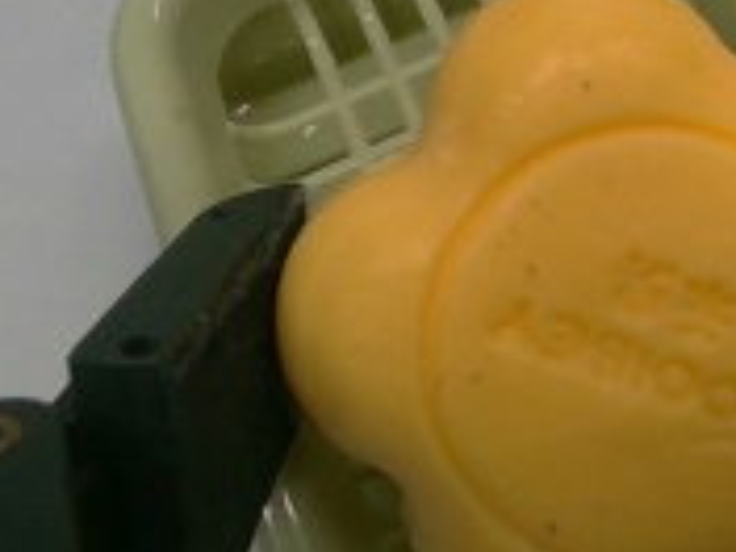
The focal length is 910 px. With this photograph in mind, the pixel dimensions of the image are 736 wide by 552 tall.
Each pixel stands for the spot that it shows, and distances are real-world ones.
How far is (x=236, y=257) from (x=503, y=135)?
0.027m

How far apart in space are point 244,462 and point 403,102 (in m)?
0.066

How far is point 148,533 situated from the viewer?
0.073 m

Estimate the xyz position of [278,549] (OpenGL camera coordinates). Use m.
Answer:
(-0.009, -0.029, -0.103)

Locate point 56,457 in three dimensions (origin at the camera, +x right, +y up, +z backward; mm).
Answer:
(-21, -12, -68)

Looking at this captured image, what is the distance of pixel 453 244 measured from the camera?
0.070 m

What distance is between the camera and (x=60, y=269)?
153 mm

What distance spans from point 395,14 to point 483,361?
0.260ft

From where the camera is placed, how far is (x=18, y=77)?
0.165 meters

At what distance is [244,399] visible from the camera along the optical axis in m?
0.080

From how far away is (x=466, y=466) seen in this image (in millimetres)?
72

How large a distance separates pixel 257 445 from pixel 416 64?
6.8cm

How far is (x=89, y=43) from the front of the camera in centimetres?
16.4

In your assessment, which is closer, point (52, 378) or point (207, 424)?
point (207, 424)

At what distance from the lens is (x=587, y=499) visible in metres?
0.071

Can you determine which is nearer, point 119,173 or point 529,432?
point 529,432

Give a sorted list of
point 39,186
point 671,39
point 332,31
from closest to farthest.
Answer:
point 671,39 < point 332,31 < point 39,186
